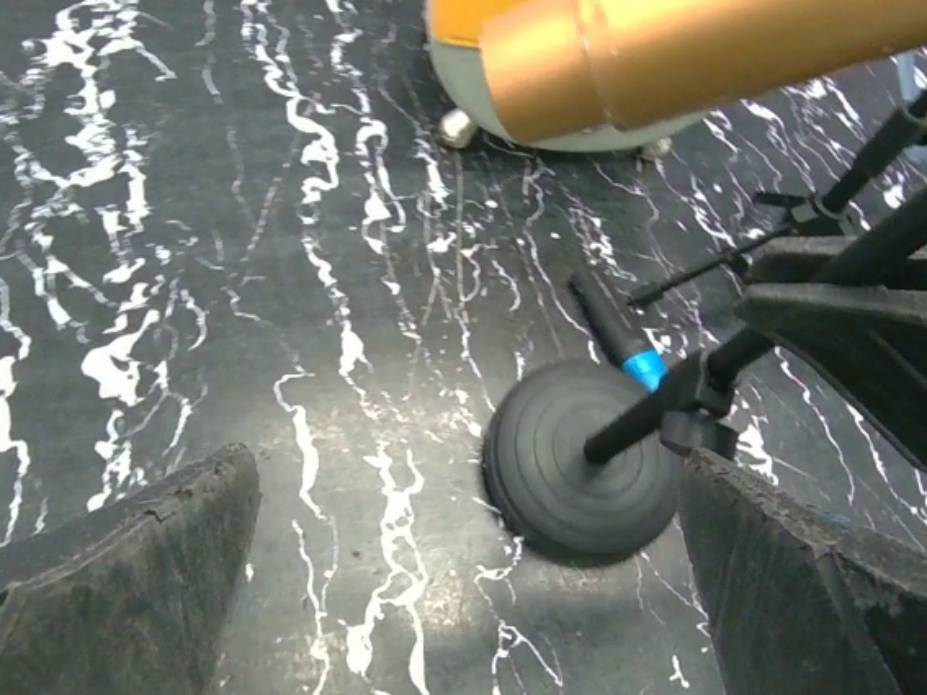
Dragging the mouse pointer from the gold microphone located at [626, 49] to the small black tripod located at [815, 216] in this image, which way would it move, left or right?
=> right
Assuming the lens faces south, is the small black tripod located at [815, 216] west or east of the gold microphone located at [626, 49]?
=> west
